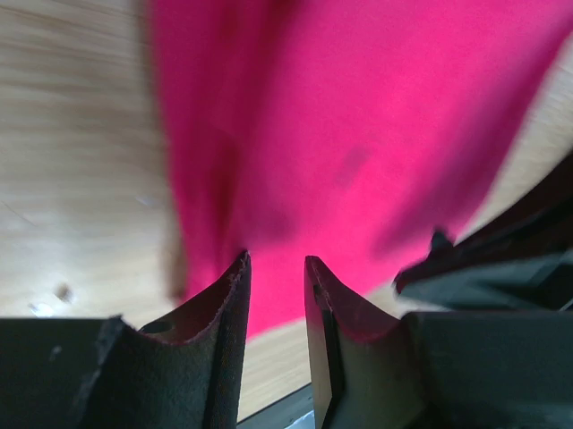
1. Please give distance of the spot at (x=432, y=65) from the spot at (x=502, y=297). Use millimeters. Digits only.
133
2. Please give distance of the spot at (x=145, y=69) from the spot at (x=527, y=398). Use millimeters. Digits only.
115
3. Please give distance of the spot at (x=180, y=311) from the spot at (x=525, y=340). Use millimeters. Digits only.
72
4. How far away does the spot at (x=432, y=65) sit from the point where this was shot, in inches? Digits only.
7.0
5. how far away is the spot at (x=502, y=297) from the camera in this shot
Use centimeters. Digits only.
19.6
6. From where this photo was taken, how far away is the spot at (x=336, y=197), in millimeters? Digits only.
199
